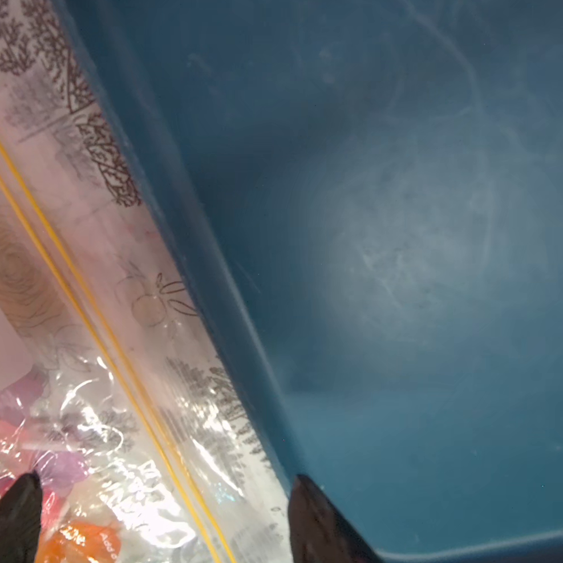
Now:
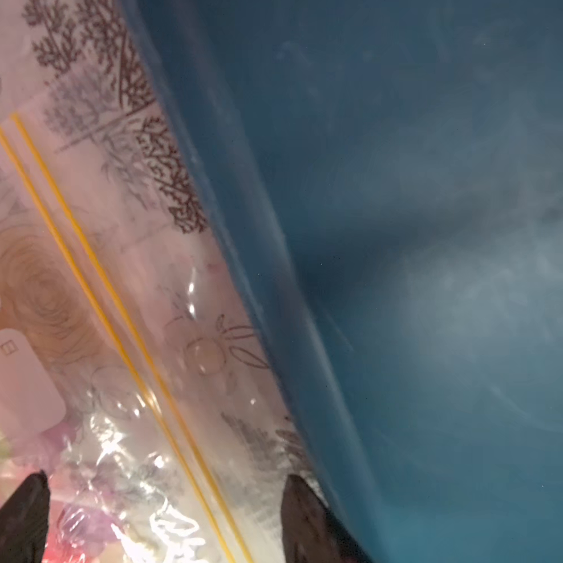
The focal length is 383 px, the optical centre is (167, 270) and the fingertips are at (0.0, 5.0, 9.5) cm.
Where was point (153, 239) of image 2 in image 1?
[100, 213]
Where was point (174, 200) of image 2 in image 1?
[116, 180]
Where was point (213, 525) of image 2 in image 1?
[163, 458]
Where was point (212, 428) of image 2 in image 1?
[158, 372]
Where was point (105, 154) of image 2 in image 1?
[57, 144]
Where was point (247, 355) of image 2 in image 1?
[182, 306]
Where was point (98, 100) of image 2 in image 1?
[50, 99]
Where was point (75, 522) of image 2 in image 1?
[45, 461]
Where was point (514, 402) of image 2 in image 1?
[379, 324]
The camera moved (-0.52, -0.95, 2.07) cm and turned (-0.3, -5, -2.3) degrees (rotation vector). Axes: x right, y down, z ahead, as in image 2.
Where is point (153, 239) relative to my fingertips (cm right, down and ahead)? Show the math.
Match in image 1: (100, 213)
Lens distortion: small
With the camera's turn undone = (100, 213) rotated by (0.3, 5, 2.3) degrees = (136, 210)
Shift in y = 210 - 239 = -29 px
Pixels from centre = 210 - 270 = -60 px
Depth = (focal length · move down - pixels from centre · move ahead) / shift = (383 · (-0.95) - (-60) · 2.07) / (-29) = (-363.85 - (-124.2)) / (-29) = -239.65 / (-29) = 8.3 cm
Right of the camera = (x - centre x) · depth / focal length = (153 - 167) · 8.3 / 383 = -0.3 cm
Down from the camera = (y - centre y) · depth / focal length = (239 - 270) · 8.3 / 383 = -0.7 cm
Offset = (right, down, depth) - fingertips = (-0.3, -0.7, 8.3) - (0.0, 5.0, 9.5) = (-0.3, -5.7, -1.2) cm
Would closing now pinch that exact spot? no
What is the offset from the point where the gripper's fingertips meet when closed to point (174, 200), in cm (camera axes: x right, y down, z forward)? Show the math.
Match in image 1: (116, 180)
Lens distortion: small, but non-square pixels can throw off triangulation
Estimated depth ≈ 8.2 cm
Right of the camera = (x - centre x) · depth / focal length = (174 - 167) · 8.2 / 383 = 0.1 cm
Down from the camera = (y - centre y) · depth / focal length = (200 - 270) · 8.2 / 383 = -1.5 cm
Offset = (right, down, depth) - fingertips = (0.1, -1.5, 8.2) - (0.0, 5.0, 9.5) = (0.1, -6.5, -1.3) cm
Would closing now pinch that exact spot? no
